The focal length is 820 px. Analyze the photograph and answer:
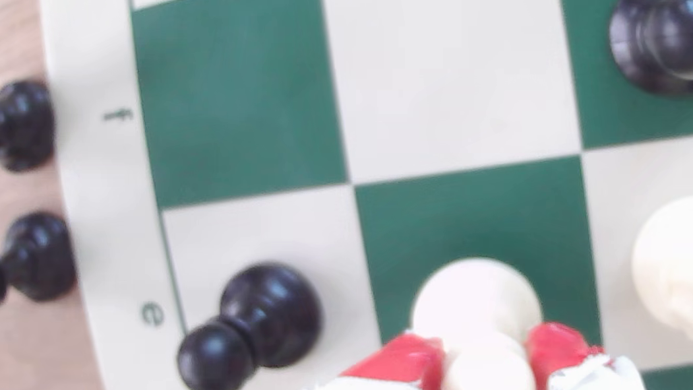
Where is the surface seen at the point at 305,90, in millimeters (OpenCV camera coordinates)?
(-7, -17, 135)

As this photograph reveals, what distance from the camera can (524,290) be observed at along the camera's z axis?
12.0 cm

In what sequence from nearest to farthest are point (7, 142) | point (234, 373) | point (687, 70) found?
point (687, 70) < point (234, 373) < point (7, 142)

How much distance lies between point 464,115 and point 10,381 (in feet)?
0.385

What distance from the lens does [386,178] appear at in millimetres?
133

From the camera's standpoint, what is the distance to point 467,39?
0.127 metres

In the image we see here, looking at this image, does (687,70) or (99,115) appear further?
(99,115)

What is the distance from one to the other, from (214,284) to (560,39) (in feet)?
0.241

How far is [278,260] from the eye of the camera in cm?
14.1

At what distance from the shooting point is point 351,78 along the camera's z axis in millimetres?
132

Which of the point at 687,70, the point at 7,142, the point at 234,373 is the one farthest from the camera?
the point at 7,142

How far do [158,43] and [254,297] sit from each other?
49 millimetres

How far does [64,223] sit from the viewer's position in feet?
0.498

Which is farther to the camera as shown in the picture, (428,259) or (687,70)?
(428,259)

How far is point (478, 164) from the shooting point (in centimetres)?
12.9

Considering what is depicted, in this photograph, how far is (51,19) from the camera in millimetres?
147

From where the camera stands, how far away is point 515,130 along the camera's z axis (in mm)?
127

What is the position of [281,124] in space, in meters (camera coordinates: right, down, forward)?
(-0.011, -0.012, 0.137)

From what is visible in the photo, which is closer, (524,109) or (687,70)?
(687,70)

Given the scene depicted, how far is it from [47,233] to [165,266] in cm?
2.6

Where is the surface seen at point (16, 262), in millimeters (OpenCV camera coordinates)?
(-65, 13, 144)

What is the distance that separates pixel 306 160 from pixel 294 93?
0.45 inches

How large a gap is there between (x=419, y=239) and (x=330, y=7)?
1.62 inches
